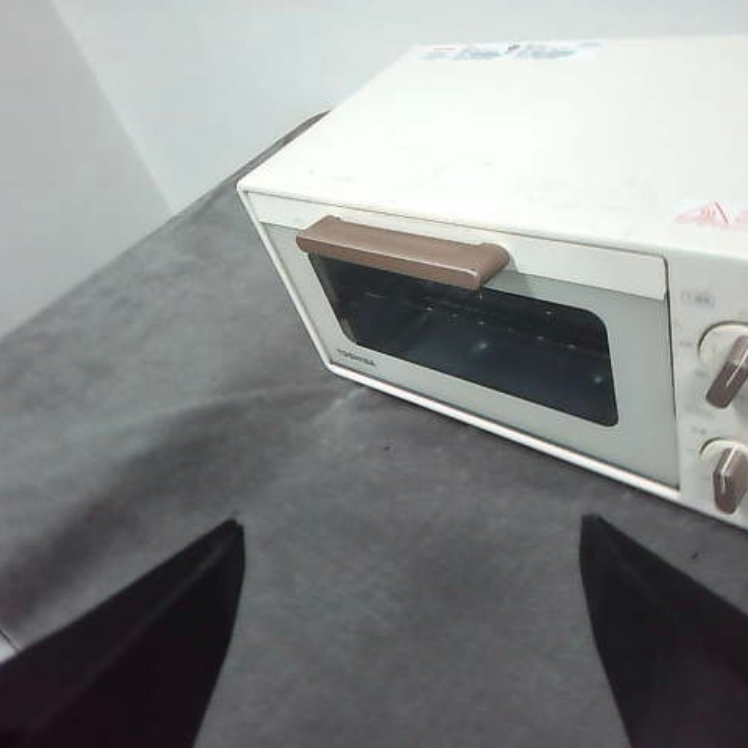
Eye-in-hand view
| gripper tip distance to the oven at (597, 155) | 289 mm |
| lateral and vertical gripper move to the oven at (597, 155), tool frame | right: 96 mm; up: 45 mm |
